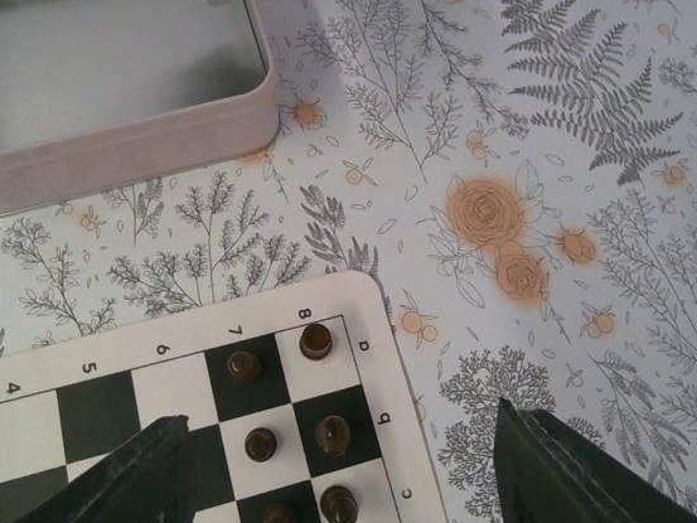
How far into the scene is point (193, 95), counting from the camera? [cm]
Close to 32 cm.
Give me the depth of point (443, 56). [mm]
338 mm from the camera.
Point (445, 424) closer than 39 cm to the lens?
yes
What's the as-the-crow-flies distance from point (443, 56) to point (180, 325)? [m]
About 0.23 m, straight-line.
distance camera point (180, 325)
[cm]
Approximately 28 cm.
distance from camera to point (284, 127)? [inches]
Estimated at 12 in.
